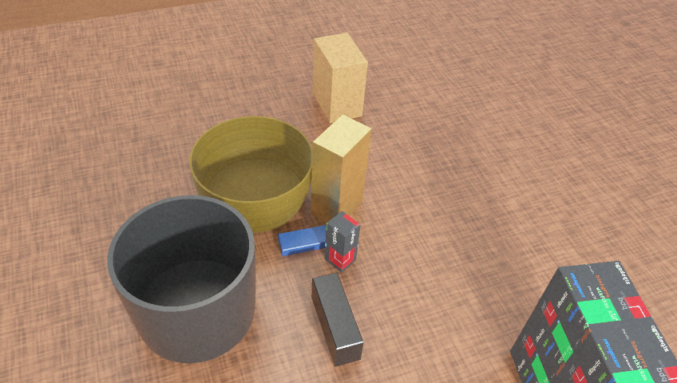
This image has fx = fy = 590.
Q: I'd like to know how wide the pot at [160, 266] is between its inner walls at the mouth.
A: Approx. 10.5 cm.
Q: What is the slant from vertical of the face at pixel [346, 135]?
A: Approx. 90 degrees.
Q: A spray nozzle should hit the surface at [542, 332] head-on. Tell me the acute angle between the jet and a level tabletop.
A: Approx. 0 degrees.
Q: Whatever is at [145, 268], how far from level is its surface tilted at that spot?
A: Approx. 86 degrees.
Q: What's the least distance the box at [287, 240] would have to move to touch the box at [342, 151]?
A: Approx. 0.6 cm.
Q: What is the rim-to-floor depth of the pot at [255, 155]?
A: Approx. 5.3 cm.
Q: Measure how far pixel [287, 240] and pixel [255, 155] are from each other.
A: Approx. 12.3 cm.
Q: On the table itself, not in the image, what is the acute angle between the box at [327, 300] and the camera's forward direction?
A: Approx. 21 degrees.
